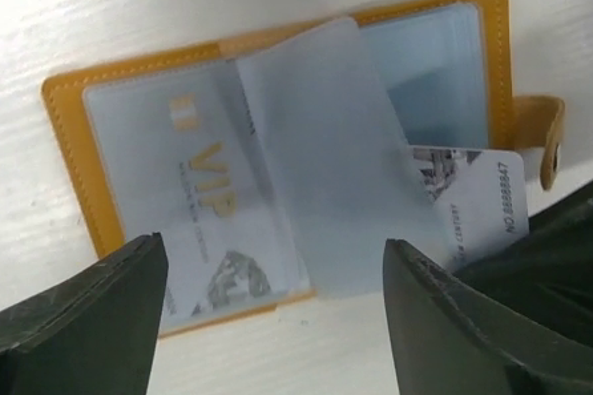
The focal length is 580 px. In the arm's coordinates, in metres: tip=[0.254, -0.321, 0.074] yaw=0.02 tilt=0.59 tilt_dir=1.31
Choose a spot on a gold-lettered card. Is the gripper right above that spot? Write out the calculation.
Gold-lettered card: at (189, 178)
Going straight down, the gripper lands at: (252, 178)
Error right in the picture ≈ -0.022 m
Error up in the picture ≈ -0.001 m
Picture right, in the arm's axes = (cos(yaw), sin(yaw)) = (cos(0.02), sin(0.02)) = (1.000, 0.020)
Picture up, in the arm's axes = (-sin(yaw), cos(yaw)) = (-0.020, 1.000)
Move = error right * picture right + error up * picture up = -0.022 * (1.000, 0.020) + (-0.001) * (-0.020, 1.000) = (-0.022, -0.001) m
New position = tip + move = (0.254, -0.321) + (-0.022, -0.001) = (0.232, -0.322) m
Distance to move = sqrt((-0.022)^2 + (-0.001)^2) = 0.022 m
Lined up (within 0.02 m)? 0.022 >= 0.02, so no
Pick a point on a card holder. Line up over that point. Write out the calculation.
Card holder: at (71, 112)
Going straight down, the gripper lands at: (252, 178)
Error right in the picture ≈ -0.060 m
Error up in the picture ≈ 0.025 m
Picture right, in the arm's axes = (cos(yaw), sin(yaw)) = (cos(0.02), sin(0.02)) = (1.000, 0.020)
Picture up, in the arm's axes = (-sin(yaw), cos(yaw)) = (-0.020, 1.000)
Move = error right * picture right + error up * picture up = -0.060 * (1.000, 0.020) + 0.025 * (-0.020, 1.000) = (-0.060, 0.024) m
New position = tip + move = (0.254, -0.321) + (-0.060, 0.024) = (0.194, -0.297) m
Distance to move = sqrt((-0.060)^2 + 0.024^2) = 0.065 m
Lined up to begin with (within 0.02 m)? 0.065 >= 0.02, so no
